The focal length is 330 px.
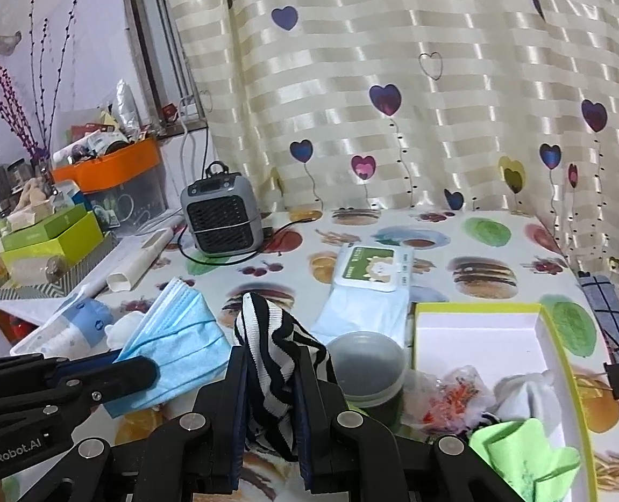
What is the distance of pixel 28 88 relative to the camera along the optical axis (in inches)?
26.29

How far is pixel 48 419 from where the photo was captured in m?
0.08

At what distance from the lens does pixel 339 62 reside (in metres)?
0.55

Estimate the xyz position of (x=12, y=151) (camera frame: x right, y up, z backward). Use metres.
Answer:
(-1.024, 0.387, -0.774)

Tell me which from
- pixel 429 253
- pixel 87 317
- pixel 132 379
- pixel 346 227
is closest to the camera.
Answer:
pixel 132 379

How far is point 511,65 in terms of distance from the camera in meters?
0.44

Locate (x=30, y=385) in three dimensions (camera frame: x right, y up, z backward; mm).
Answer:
(-152, -73, -123)

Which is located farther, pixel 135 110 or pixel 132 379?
pixel 135 110

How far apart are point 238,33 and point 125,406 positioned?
2.099 ft

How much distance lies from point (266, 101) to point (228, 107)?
0.246 ft

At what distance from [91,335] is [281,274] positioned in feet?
0.90

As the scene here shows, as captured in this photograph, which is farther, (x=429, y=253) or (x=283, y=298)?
(x=429, y=253)

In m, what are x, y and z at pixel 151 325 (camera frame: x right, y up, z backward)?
(-0.084, -0.040, -0.161)

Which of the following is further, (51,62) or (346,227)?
(51,62)

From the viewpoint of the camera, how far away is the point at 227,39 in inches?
20.43

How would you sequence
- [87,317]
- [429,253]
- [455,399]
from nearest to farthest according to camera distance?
1. [455,399]
2. [87,317]
3. [429,253]

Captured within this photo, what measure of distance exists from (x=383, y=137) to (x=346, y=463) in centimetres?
62.9

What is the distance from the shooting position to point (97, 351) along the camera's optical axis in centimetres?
33.9

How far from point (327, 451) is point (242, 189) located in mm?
450

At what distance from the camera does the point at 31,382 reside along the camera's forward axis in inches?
4.87

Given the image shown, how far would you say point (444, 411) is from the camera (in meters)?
0.20

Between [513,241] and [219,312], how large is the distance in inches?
18.16

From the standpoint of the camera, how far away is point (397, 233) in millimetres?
542
